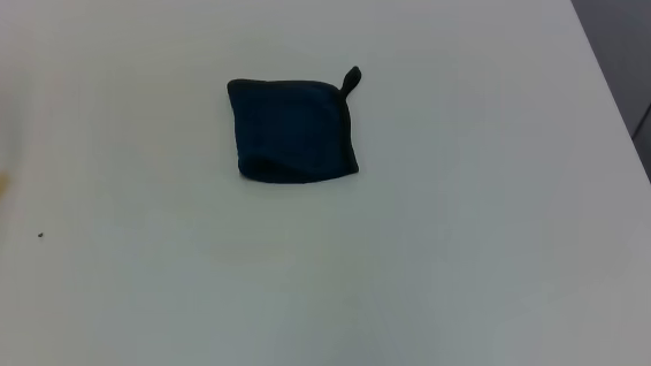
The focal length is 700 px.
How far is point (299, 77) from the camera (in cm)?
68.3
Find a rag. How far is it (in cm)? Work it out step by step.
Pixel: (295, 127)
Endpoints: (235, 135), (350, 123)
Span in pixels = √((350 - 235)² + (135 - 123)²) = 116 px
Physical span ≈ 10.6 cm
Depth = focal length · physical span / span in pixels = 700 · 10.6 / 116 = 64.0 cm
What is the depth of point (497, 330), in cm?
53.2
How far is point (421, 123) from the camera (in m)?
0.649
